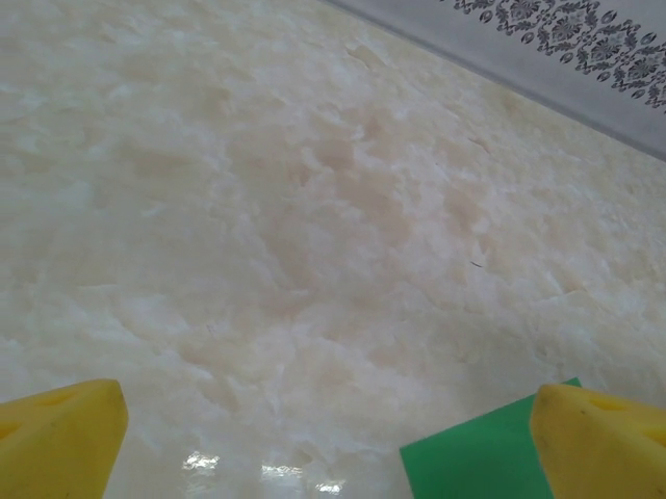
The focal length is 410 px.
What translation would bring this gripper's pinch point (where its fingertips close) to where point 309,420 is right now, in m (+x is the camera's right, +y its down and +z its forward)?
(-0.012, 0.074, 0.171)

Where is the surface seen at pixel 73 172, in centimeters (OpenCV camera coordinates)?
(-17.2, -5.5, 27.7)

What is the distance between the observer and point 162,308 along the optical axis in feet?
0.858

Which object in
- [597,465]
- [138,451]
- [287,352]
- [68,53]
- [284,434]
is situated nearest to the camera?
[597,465]

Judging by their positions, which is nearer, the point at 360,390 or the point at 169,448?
the point at 169,448

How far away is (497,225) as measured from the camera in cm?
39.6

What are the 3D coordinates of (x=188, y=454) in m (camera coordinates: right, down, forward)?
(-0.079, 0.116, 0.234)

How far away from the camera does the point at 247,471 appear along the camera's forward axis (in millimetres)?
241

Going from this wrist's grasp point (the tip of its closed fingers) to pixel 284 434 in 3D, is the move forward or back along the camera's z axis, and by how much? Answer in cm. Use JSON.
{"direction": "forward", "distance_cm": 16.2}

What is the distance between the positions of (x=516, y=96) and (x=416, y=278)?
313 millimetres

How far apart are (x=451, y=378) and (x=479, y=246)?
0.423 ft

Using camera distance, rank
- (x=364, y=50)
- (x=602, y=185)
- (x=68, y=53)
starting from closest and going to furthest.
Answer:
(x=68, y=53)
(x=364, y=50)
(x=602, y=185)

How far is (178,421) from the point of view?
0.785 ft

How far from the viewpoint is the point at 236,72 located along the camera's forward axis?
362 millimetres

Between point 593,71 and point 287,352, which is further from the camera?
point 593,71

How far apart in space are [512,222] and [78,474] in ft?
1.336

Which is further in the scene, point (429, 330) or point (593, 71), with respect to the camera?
point (593, 71)

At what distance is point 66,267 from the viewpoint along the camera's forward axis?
0.251 m

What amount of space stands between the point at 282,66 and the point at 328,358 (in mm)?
272

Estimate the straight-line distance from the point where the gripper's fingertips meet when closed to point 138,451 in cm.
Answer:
18.7

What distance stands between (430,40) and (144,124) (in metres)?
0.364

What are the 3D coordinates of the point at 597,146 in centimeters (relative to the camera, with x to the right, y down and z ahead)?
(34.8, -13.7, 51.9)

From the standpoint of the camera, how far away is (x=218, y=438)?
9.57 inches

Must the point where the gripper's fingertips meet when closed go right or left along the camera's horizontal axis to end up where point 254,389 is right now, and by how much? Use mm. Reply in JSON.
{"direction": "left", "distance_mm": 47}

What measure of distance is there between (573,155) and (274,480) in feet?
1.594

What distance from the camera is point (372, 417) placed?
0.279 m

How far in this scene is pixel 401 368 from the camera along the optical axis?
0.988 ft
